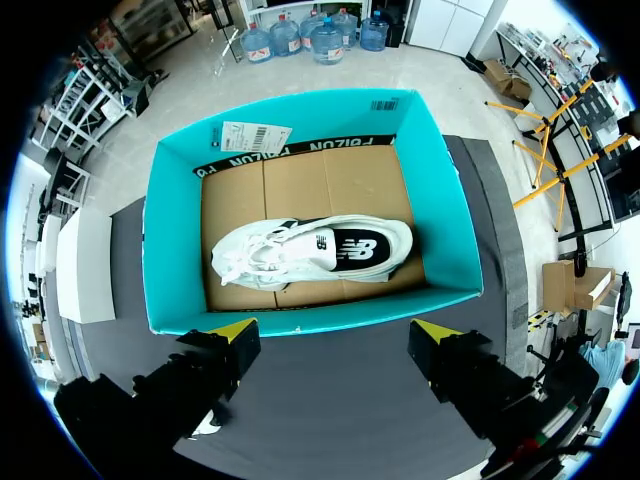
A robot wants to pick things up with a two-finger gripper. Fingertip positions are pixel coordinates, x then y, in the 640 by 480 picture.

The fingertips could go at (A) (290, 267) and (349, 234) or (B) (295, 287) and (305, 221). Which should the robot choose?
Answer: B

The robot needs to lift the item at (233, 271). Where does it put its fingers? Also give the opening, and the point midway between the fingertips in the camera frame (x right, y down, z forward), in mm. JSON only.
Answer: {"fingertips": [[299, 285], [303, 219]], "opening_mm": 90, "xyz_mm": [-46, 8, 277]}

